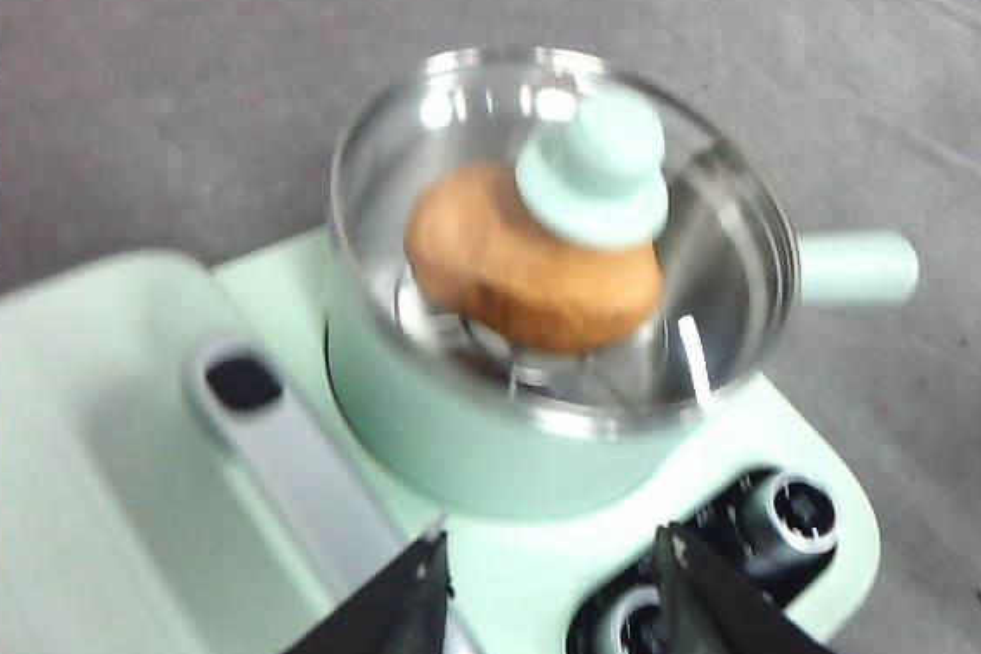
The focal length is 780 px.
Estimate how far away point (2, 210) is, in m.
0.367
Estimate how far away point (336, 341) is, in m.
0.272
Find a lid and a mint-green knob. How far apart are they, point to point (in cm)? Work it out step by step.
Lid: at (559, 239), depth ≈ 26.1 cm
Mint-green knob: at (589, 179), depth ≈ 23.1 cm
Difference across the image ≈ 1.6 cm
Depth difference = 26.1 − 23.1 = 3.0 cm
Total distance = √(difference across the image² + depth difference²) = √(1.6² + 3.0²) = 3.4 cm
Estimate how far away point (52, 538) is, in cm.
22.3
